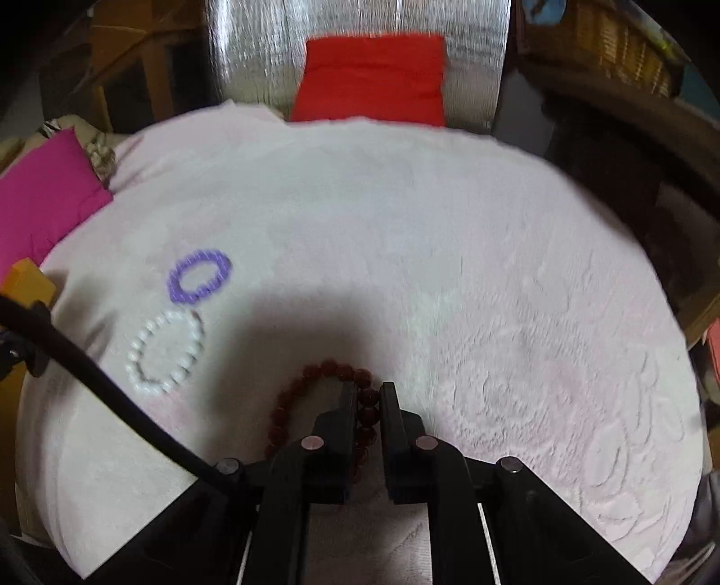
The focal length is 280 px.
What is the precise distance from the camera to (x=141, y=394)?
0.417ft

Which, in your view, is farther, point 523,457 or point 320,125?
point 320,125

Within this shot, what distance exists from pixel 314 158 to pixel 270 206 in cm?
13.4

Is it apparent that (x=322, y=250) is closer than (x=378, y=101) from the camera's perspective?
Yes

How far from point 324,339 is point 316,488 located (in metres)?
0.096

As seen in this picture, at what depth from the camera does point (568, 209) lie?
0.917 feet

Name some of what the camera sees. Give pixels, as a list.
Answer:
- dark red bead bracelet (314, 400)

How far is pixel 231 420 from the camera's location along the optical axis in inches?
4.85

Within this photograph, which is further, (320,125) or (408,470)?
(320,125)

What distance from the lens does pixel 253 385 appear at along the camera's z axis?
136 millimetres

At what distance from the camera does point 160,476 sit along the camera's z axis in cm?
10.0

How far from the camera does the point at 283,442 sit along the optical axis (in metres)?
0.118

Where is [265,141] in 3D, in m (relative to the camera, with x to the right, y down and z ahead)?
(-0.178, -0.319, 0.403)

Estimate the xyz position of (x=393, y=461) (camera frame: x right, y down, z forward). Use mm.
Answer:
(8, 41, 72)

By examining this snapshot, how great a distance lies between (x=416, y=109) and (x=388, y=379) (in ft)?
2.272

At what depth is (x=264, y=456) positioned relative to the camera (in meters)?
0.114

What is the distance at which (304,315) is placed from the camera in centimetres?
16.4

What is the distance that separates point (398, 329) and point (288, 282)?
0.260 feet
